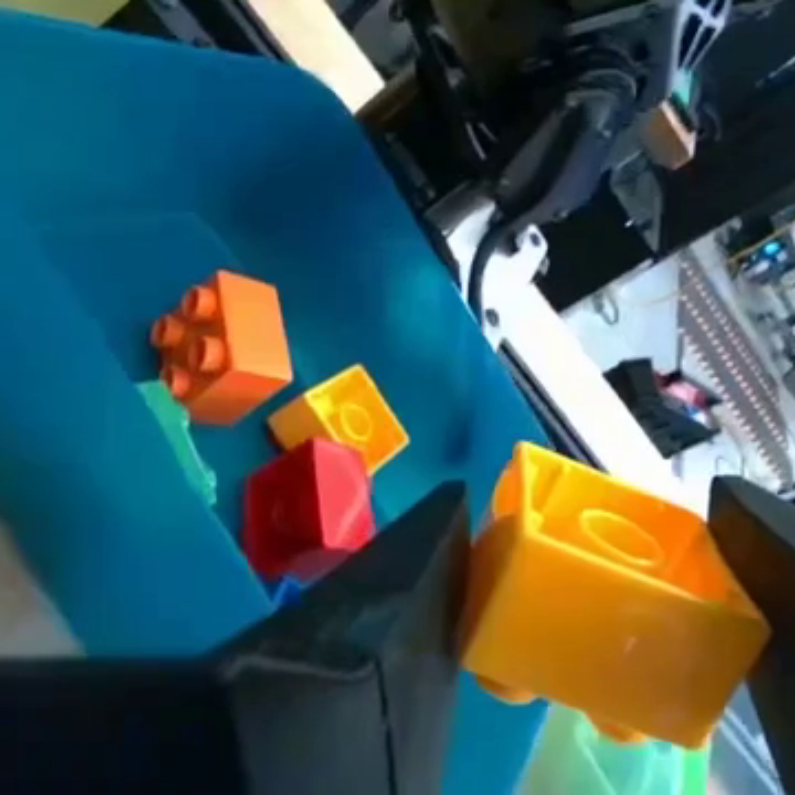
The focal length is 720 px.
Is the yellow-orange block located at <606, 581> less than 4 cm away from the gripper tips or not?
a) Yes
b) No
a
